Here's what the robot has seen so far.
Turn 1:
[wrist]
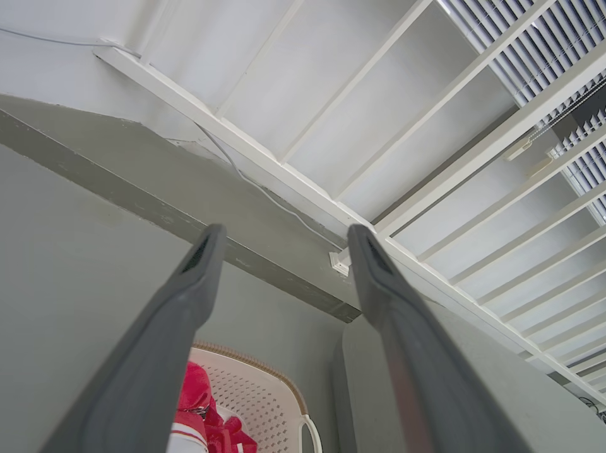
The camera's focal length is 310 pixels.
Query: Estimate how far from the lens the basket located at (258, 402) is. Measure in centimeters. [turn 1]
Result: 55.3 centimetres.
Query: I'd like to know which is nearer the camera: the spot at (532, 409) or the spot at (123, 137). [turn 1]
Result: The spot at (532, 409).
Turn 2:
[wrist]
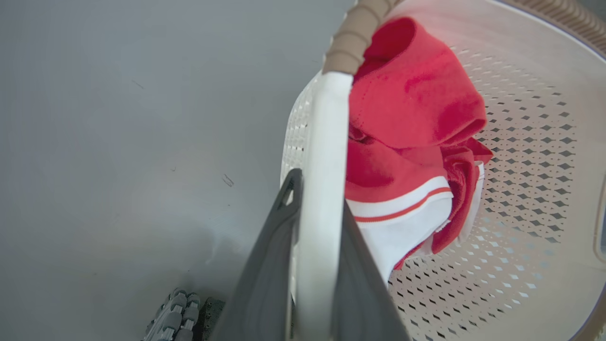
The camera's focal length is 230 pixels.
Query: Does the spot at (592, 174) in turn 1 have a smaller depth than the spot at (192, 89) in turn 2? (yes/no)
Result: No.
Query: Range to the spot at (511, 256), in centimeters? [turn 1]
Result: 116.0 centimetres.
